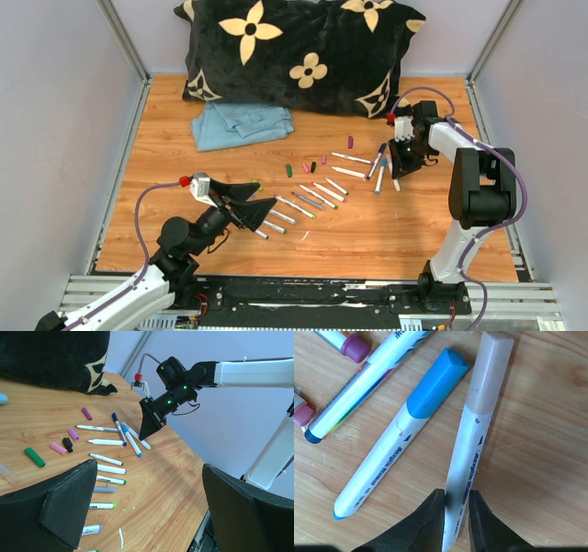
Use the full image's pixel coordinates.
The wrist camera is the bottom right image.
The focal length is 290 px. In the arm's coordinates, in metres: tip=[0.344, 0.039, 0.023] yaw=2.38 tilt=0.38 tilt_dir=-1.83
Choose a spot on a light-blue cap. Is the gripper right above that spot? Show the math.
Light-blue cap: at (438, 384)
Where the gripper would land: (456, 497)
Offset right in the image ≈ -0.005 m
Offset up in the image ≈ 0.059 m
Image right, in the arm's axes = (cos(yaw), sin(yaw)) = (cos(2.38), sin(2.38)) = (-0.724, 0.690)
Image up, in the arm's axes = (-sin(yaw), cos(yaw)) = (-0.690, -0.724)
Move = offset right * image right + offset up * image up = -0.005 * (-0.724, 0.690) + 0.059 * (-0.690, -0.724) = (-0.037, -0.046) m
Target = tip + move = (0.344, 0.039) + (-0.037, -0.046) = (0.307, -0.007) m
Distance to move = sqrt((-0.037)^2 + (-0.046)^2) = 0.059 m
Lined up (within 0.02 m)? 0.059 >= 0.02, so no
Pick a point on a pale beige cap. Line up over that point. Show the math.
Pale beige cap: at (490, 372)
Where the gripper would land: (456, 497)
Offset right in the image ≈ 0.016 m
Offset up in the image ≈ 0.065 m
Image right, in the arm's axes = (cos(yaw), sin(yaw)) = (cos(2.38), sin(2.38)) = (-0.724, 0.690)
Image up, in the arm's axes = (-sin(yaw), cos(yaw)) = (-0.690, -0.724)
Move = offset right * image right + offset up * image up = 0.016 * (-0.724, 0.690) + 0.065 * (-0.690, -0.724) = (-0.056, -0.036) m
Target = tip + move = (0.344, 0.039) + (-0.056, -0.036) = (0.288, 0.003) m
Distance to move = sqrt((-0.056)^2 + (-0.036)^2) = 0.067 m
Lined up before moving (within 0.02 m)? 0.067 >= 0.02, so no
